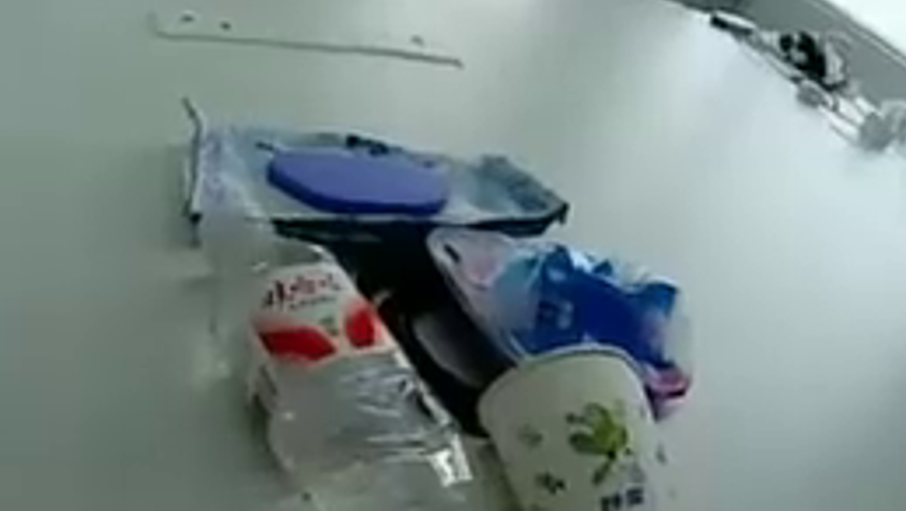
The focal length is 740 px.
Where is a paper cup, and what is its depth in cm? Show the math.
Location: (568, 425)
Opposite edges: (515, 500), (659, 436)
Apparent size = sqrt((659 - 515)^2 + (500 - 436)^2) = 158 px
True size: about 6.0 cm
Distance from the camera = focal length * true size / apparent size = 740 * 6.0 / 158 = 28.1 cm
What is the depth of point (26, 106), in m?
0.398
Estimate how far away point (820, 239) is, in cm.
68.4
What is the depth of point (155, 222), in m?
0.360
